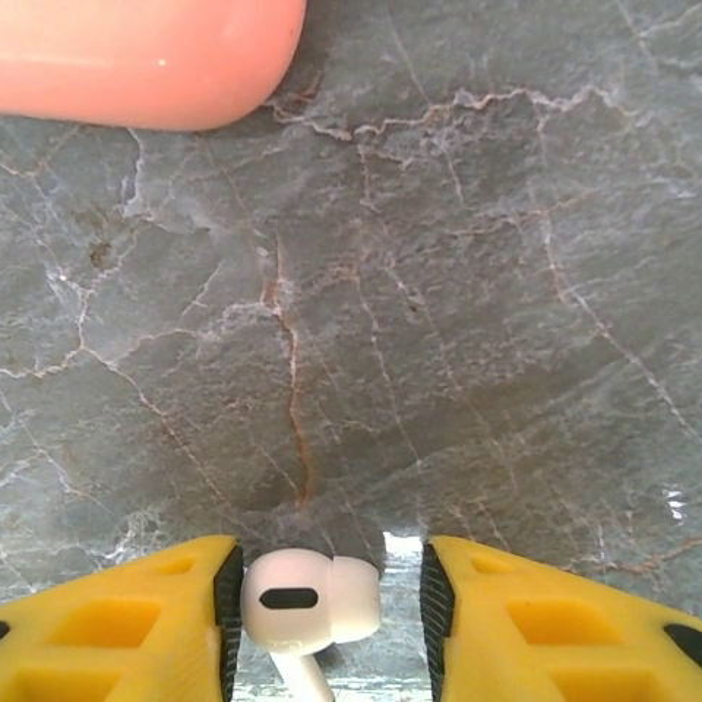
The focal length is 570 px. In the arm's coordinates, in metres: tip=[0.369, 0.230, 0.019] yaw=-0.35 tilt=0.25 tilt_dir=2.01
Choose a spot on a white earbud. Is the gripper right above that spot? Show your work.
White earbud: pixel (303, 595)
Going straight down, the gripper lands at: (332, 561)
Offset right in the picture ≈ -0.003 m
Offset up in the picture ≈ 0.001 m
Picture right, in the arm's axes = (cos(yaw), sin(yaw)) = (cos(-0.35), sin(-0.35)) = (0.939, -0.343)
Picture up, in the arm's axes = (-sin(yaw), cos(yaw)) = (0.343, 0.939)
Move = offset right × picture right + offset up × picture up = -0.003 × (0.939, -0.343) + 0.001 × (0.343, 0.939) = (-0.002, 0.002) m
Target = tip + move = (0.369, 0.230) + (-0.002, 0.002) = (0.367, 0.232) m
Distance to move = √((-0.002)² + 0.002²) = 0.003 m
Lined up (within 0.02 m)? 0.003 < 0.02, so yes
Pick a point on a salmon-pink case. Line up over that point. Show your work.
Salmon-pink case: pixel (75, 57)
Going straight down, the gripper lands at: (332, 561)
Offset right in the picture ≈ -0.024 m
Offset up in the picture ≈ 0.072 m
Picture right, in the arm's axes = (cos(yaw), sin(yaw)) = (cos(-0.35), sin(-0.35)) = (0.939, -0.343)
Picture up, in the arm's axes = (-sin(yaw), cos(yaw)) = (0.343, 0.939)
Move = offset right × picture right + offset up × picture up = -0.024 × (0.939, -0.343) + 0.072 × (0.343, 0.939) = (0.002, 0.076) m
Target = tip + move = (0.369, 0.230) + (0.002, 0.076) = (0.371, 0.306) m
Distance to move = √(0.002² + 0.076²) = 0.076 m
Lined up before the move (within 0.02 m)? 0.076 ≥ 0.02, so no
